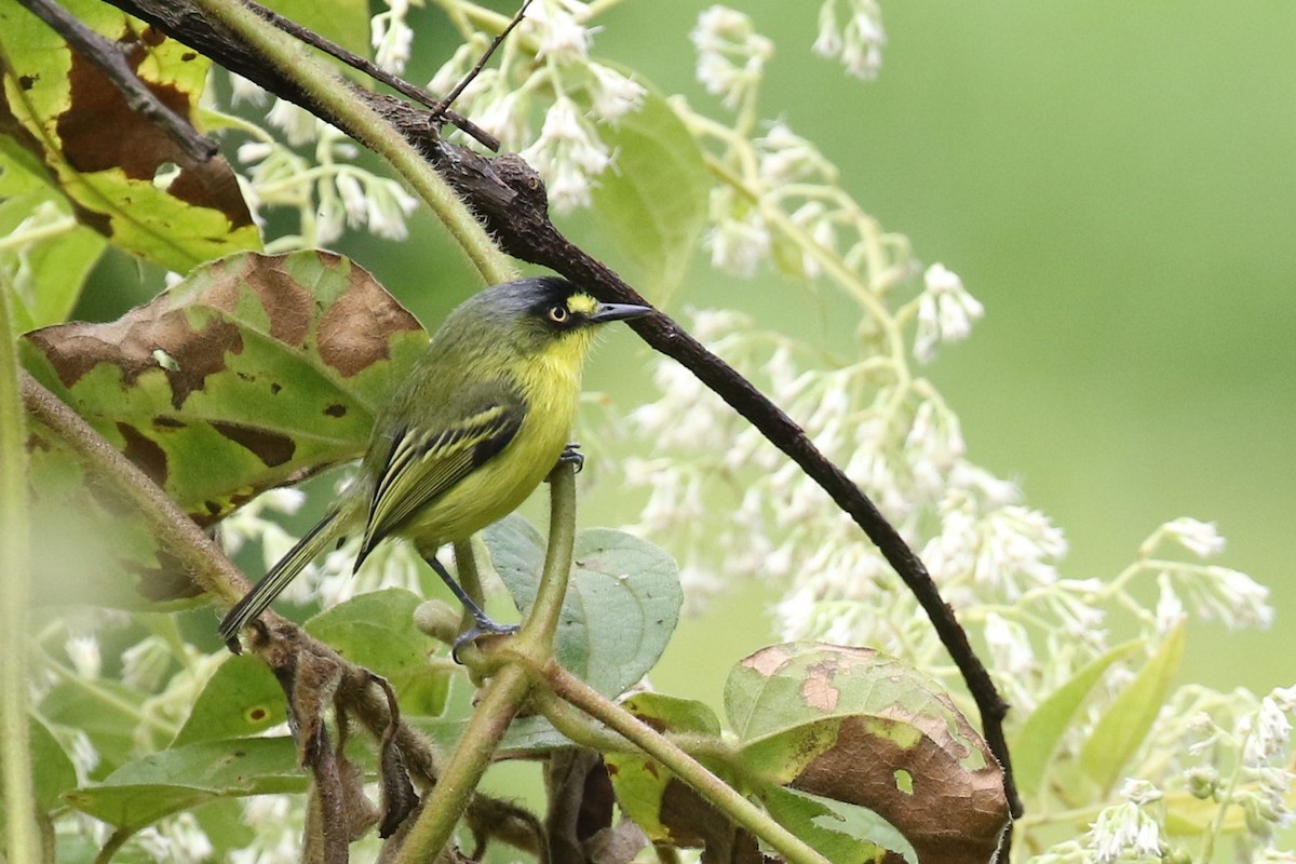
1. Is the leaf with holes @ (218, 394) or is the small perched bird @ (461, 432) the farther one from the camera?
The small perched bird.
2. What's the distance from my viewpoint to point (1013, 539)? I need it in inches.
Approx. 19.9 in.
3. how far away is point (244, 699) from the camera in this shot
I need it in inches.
Approx. 16.4 in.
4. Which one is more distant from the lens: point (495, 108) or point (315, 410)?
Point (495, 108).
